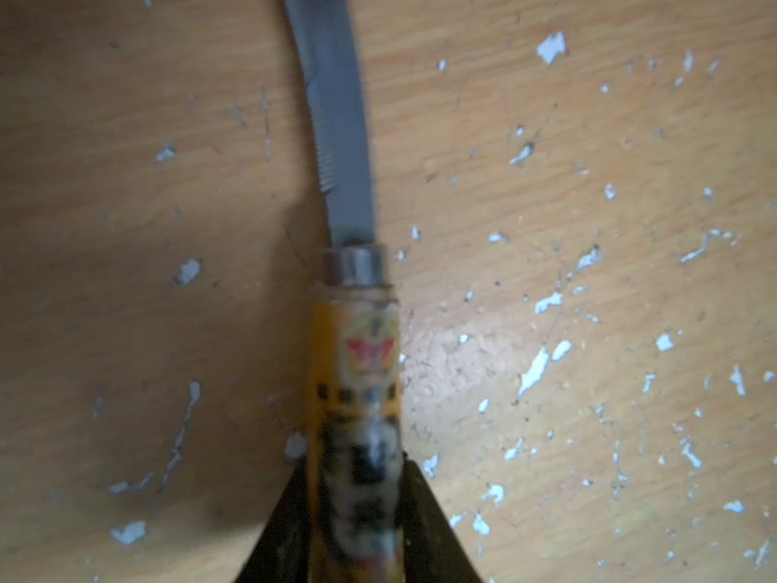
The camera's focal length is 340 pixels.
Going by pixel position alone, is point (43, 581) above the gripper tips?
no

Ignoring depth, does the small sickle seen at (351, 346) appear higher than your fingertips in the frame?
yes

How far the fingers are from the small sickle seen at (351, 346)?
roughly 1.8 in

